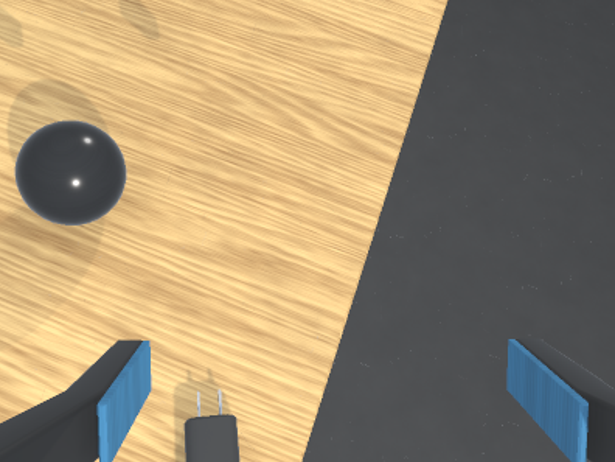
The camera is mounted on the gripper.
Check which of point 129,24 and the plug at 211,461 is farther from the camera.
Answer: point 129,24
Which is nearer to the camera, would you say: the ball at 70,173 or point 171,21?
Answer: the ball at 70,173
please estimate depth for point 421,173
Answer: 129.6 centimetres
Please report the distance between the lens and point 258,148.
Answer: 46.3 centimetres
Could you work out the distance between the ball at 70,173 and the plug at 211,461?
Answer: 18.7 centimetres
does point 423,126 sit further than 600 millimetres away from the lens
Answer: yes
